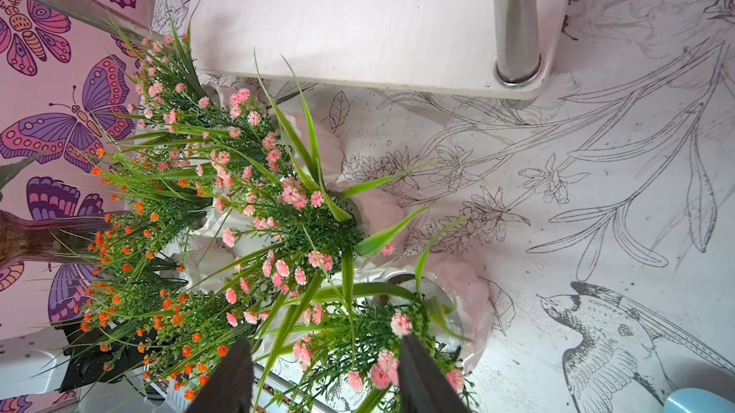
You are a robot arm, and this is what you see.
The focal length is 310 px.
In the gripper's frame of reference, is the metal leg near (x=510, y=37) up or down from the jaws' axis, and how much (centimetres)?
7.7 cm up
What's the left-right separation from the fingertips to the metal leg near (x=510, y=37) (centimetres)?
10.8 cm right
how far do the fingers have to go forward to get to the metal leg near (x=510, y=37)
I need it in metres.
0.135 m
